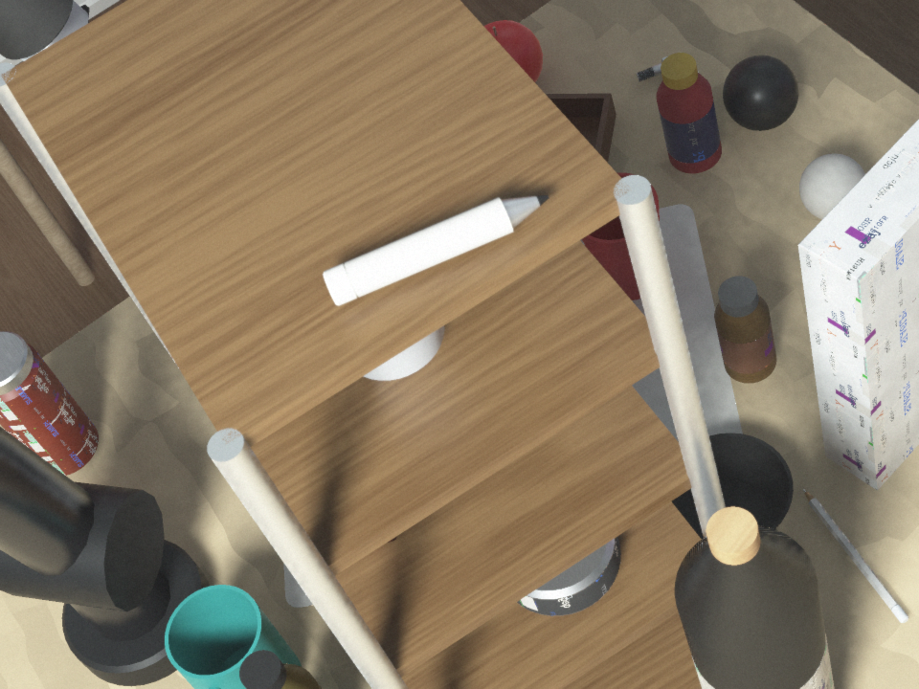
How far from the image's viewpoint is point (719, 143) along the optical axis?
157.6cm

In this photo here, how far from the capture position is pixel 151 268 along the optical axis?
0.91 m

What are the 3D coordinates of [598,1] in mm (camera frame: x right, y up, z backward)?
(134, 331, -1726)

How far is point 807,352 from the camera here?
1458 millimetres

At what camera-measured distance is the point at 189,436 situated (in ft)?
5.11

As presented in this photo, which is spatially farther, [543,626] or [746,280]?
[746,280]

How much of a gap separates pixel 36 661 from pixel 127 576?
19.2 cm

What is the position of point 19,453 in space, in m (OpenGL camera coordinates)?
(-0.298, -0.074, -1.212)

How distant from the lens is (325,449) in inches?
39.03

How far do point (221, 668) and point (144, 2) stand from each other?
1.985ft

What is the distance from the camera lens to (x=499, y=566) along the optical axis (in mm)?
1085

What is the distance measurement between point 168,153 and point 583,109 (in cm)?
74.8

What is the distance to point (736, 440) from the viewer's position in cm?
139.5

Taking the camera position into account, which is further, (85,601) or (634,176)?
(85,601)

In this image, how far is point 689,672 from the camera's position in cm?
131.8

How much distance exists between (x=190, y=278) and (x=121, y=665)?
0.60 meters

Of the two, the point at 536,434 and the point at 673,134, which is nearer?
the point at 536,434
